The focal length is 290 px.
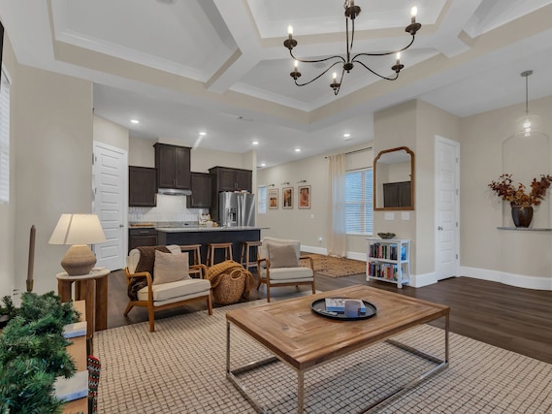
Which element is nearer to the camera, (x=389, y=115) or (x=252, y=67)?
(x=252, y=67)

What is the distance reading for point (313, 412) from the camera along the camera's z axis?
176 centimetres

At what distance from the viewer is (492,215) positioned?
4.96 metres

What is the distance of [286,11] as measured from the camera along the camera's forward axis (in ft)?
9.41

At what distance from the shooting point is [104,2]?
2.79m

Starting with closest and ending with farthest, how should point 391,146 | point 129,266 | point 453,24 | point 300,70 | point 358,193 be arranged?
point 453,24 < point 129,266 < point 300,70 < point 391,146 < point 358,193

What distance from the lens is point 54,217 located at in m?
3.48

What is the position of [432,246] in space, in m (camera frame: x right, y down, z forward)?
(2.61, 0.66, 4.73)

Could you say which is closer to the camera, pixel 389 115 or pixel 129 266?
pixel 129 266

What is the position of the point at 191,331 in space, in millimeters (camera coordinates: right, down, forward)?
(-866, 1277, 2969)

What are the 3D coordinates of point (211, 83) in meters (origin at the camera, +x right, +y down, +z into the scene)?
(-0.92, -1.74, 4.08)

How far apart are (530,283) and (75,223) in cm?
616

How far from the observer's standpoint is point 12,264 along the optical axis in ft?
9.99

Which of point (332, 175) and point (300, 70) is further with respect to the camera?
point (332, 175)

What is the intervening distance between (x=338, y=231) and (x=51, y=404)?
24.1 feet

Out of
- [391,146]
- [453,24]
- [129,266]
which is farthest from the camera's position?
[391,146]

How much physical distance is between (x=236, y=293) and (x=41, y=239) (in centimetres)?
237

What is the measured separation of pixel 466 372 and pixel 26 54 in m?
5.14

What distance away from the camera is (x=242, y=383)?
6.76ft

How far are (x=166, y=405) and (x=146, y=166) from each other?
6.17 metres

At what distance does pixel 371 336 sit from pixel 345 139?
19.0 ft

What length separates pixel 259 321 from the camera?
6.65ft

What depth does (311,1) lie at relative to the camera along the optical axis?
2.76 metres
